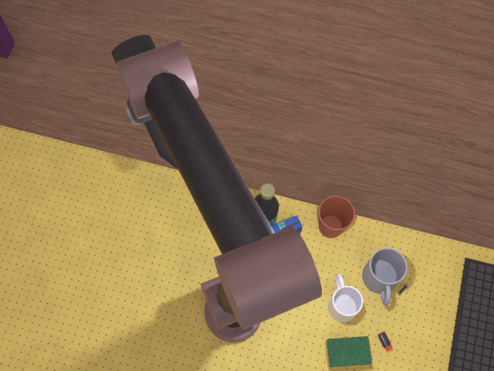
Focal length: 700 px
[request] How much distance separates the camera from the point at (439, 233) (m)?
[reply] 2.52 meters, roughly.
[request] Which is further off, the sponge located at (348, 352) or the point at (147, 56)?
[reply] The sponge located at (348, 352) lies farther out.
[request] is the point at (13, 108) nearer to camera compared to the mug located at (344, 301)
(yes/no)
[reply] No.
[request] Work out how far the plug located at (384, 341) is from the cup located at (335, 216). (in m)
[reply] Roughly 0.31 meters in a straight line.
